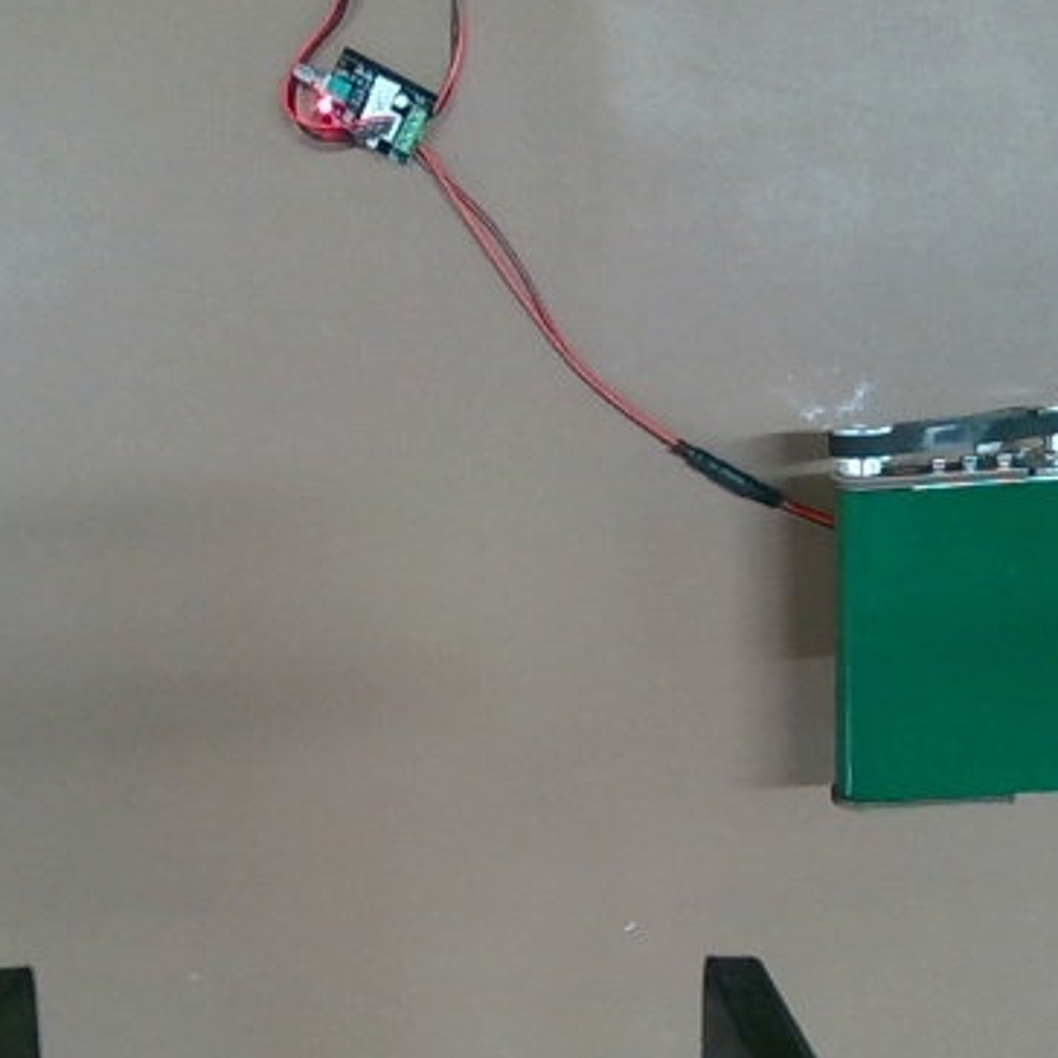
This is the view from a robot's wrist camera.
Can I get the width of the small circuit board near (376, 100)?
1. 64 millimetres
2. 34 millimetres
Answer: 2
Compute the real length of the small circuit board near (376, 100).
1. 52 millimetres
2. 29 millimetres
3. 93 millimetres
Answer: 1
